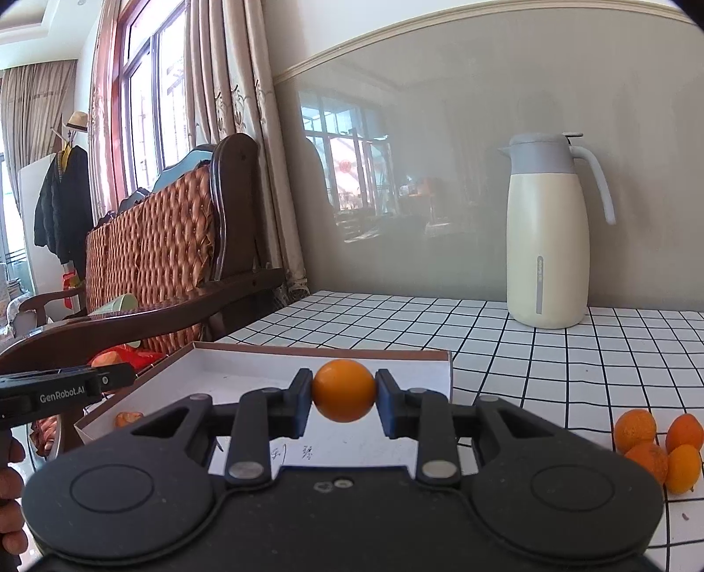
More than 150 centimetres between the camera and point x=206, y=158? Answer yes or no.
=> no
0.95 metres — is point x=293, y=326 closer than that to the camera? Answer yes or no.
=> yes
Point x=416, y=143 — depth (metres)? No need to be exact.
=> around 0.56 metres
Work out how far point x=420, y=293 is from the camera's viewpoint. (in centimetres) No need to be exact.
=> around 65 centimetres
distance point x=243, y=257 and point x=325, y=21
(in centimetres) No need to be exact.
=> around 61 centimetres
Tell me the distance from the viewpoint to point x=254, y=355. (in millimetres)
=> around 380 millimetres
